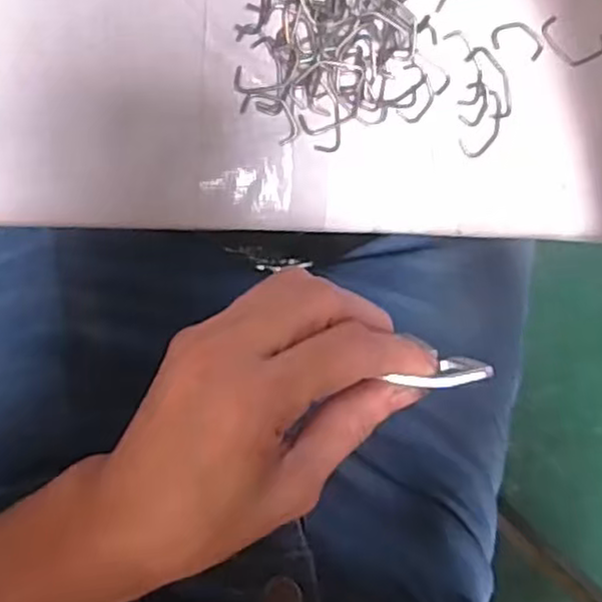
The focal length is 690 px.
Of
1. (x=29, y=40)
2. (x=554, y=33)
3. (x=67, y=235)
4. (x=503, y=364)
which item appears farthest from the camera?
(x=503, y=364)

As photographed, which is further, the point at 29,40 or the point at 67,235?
the point at 67,235

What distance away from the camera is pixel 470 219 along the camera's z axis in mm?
371

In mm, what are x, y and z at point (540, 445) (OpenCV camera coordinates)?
(418, 242, 1335)

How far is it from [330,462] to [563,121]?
23.4 cm

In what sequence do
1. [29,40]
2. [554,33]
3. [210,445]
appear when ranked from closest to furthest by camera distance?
[210,445]
[29,40]
[554,33]

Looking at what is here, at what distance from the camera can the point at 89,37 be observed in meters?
0.31

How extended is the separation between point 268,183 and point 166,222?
0.178 feet

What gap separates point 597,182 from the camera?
380mm

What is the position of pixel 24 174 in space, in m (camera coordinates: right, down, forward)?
(-0.130, -0.059, 0.310)

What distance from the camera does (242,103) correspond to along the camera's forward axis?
0.33 m

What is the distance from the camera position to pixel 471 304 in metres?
0.54

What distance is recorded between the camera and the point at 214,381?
224 millimetres

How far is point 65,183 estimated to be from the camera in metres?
0.32

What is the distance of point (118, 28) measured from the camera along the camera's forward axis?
313 millimetres

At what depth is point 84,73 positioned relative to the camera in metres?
0.31

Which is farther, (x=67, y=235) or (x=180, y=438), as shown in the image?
(x=67, y=235)

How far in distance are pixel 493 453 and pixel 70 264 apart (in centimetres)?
30.9

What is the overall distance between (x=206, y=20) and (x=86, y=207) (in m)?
0.11

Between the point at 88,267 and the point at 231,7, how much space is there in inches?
7.55

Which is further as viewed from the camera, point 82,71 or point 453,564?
point 453,564

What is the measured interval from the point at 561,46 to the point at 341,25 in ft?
0.40

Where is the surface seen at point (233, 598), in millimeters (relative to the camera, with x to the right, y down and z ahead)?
(-32, 129, 336)
